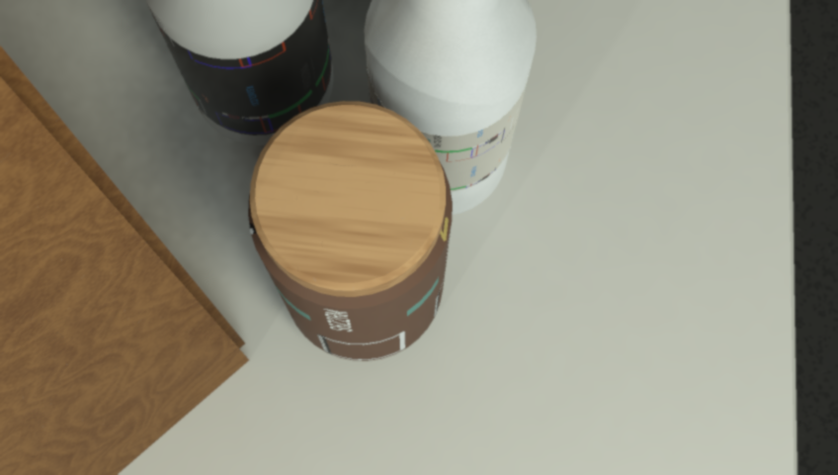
Q: How far is the surface at (417, 136) located from the jar near (353, 227)?
A: Just about 3.7 centimetres.
Q: Which is nearer to the camera, would you say: the surface at (756, 91) or the jar near (353, 227)?
A: Looks like the jar near (353, 227).
Q: Give me the depth of the surface at (417, 136).
A: I'd say 42.1 centimetres.
Q: In three-dimensional space, how far apart are the surface at (797, 43) and the surface at (756, 91)?
A: Straight line: 92.1 centimetres.
Q: What distance separates the surface at (1, 71) from the camera?
A: 23.1 centimetres, roughly.
